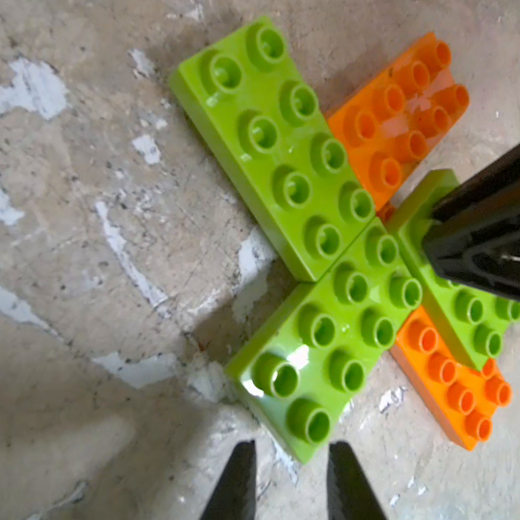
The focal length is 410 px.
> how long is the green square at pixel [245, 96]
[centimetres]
Approximately 6.0 cm.
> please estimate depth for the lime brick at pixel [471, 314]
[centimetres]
Approximately 14.9 cm.
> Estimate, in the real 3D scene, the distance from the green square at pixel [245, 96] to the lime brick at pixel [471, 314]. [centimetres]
Approximately 10.6 cm.
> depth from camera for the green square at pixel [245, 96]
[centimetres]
Approximately 10.7 cm.
